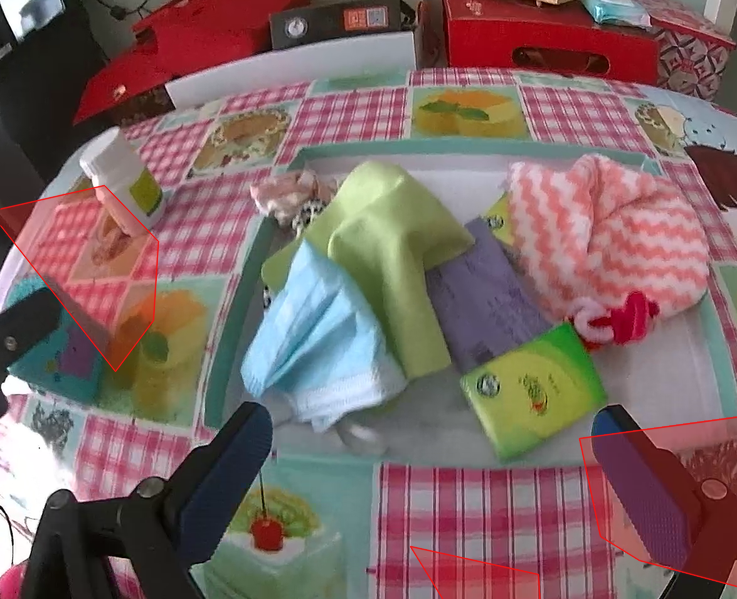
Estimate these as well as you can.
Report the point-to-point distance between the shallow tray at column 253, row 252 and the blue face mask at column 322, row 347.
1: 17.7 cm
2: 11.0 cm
2
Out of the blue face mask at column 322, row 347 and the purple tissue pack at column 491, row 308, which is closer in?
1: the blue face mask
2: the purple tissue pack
1
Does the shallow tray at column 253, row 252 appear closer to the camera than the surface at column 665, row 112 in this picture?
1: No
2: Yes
2
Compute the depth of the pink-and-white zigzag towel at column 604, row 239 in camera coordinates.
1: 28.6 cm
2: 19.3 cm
2
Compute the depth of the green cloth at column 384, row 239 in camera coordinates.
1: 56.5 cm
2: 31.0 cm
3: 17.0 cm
3
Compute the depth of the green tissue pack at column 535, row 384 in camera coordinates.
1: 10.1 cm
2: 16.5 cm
2
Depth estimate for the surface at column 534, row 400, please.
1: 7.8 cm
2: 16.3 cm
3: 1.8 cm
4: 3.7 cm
2
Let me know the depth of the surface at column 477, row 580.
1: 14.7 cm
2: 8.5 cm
1
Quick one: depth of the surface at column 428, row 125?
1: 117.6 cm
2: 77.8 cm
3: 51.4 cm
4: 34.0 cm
4
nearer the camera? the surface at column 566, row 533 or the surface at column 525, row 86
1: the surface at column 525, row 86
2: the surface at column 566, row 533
2
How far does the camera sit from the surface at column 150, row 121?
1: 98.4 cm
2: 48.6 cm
2
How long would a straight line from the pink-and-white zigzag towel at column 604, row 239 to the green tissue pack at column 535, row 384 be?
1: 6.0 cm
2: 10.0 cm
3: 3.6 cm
2
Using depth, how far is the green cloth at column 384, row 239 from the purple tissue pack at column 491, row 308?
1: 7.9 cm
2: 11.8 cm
1
